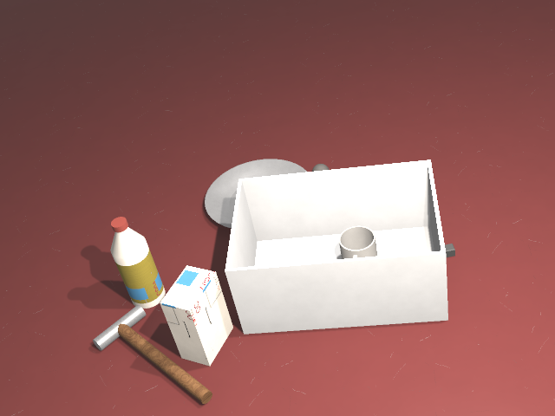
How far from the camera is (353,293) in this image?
1.34 meters

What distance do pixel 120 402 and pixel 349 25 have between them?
4.565 ft

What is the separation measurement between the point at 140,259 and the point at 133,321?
13.0 cm

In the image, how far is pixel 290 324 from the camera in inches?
55.36

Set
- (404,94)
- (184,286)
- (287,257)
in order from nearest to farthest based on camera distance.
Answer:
(184,286) → (287,257) → (404,94)

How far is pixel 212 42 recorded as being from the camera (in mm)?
2361

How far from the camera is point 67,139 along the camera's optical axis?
81.52 inches

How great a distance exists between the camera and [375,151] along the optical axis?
1795 mm

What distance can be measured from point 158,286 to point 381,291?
461 millimetres

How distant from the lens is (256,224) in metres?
1.59

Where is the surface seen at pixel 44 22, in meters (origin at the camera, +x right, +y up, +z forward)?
(-0.828, 0.659, 2.691)

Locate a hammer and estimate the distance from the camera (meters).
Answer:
(151, 353), 1.402 meters

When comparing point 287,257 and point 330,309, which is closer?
point 330,309

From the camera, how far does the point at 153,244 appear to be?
167.3 cm

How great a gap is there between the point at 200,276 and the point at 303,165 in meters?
0.54

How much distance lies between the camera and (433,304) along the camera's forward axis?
134.9 centimetres

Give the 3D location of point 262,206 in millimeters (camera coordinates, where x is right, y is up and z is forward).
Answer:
(-31, 3, 1555)

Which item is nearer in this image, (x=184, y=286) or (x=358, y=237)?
(x=184, y=286)
